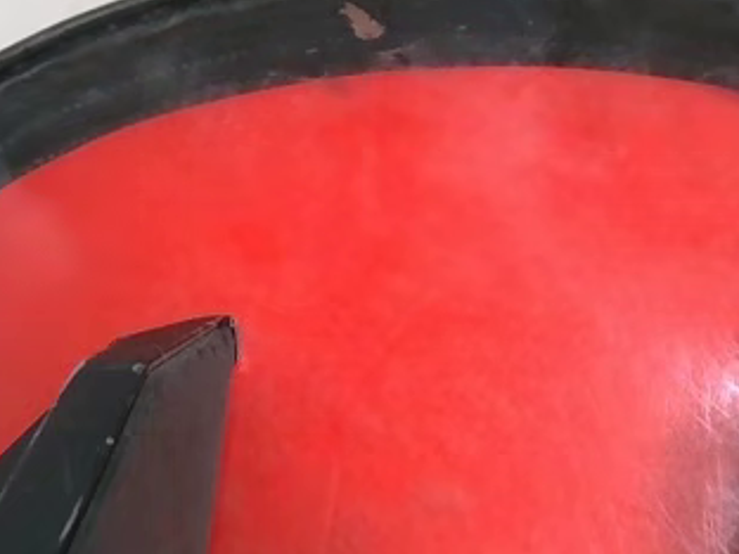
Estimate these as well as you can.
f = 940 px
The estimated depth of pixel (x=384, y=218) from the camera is thirteen centimetres.
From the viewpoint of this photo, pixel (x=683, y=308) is eleven centimetres away.
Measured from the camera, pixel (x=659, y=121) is thirteen centimetres away.
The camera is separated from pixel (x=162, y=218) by thirteen centimetres.
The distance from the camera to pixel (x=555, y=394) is eleven centimetres.
